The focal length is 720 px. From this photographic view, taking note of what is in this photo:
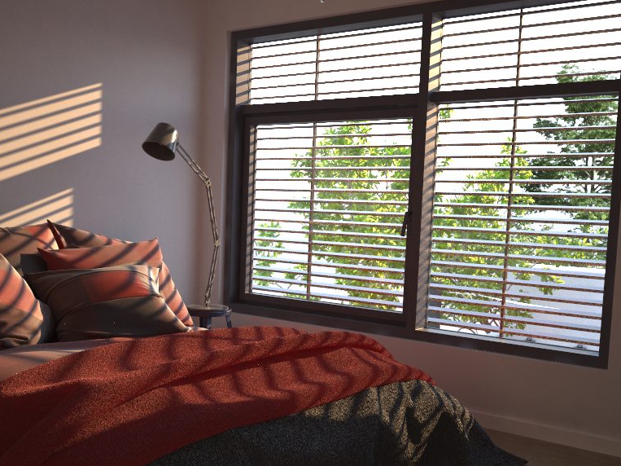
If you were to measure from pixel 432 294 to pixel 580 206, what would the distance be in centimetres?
99

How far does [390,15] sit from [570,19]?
3.37 ft

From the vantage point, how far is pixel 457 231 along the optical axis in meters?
4.20

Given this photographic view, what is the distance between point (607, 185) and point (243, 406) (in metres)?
2.39

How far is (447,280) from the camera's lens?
13.9 feet

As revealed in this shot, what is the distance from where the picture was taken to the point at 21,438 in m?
1.96

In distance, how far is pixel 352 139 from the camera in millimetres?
4627

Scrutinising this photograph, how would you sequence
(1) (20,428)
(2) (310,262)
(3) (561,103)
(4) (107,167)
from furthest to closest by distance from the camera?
(2) (310,262) > (4) (107,167) > (3) (561,103) > (1) (20,428)

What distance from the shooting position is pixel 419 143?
4211 millimetres

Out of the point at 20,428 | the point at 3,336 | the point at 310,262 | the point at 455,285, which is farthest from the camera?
the point at 310,262

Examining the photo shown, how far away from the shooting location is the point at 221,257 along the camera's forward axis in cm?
509

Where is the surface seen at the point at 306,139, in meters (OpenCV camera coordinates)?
(-0.03, -0.62, 4.84)

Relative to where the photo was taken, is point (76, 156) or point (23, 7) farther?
point (76, 156)

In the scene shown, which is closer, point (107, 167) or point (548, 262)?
point (548, 262)

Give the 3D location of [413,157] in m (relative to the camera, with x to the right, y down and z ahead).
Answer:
(0.61, -0.45, 4.32)

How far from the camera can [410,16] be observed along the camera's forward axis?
14.0ft

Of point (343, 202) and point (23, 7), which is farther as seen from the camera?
point (343, 202)

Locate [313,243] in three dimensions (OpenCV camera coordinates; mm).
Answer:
(22, 75, 4808)

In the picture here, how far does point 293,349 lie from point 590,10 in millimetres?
2402

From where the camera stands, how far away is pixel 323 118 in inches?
185

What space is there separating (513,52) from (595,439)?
209cm

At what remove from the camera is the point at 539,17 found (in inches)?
155

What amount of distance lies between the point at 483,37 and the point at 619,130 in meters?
0.98
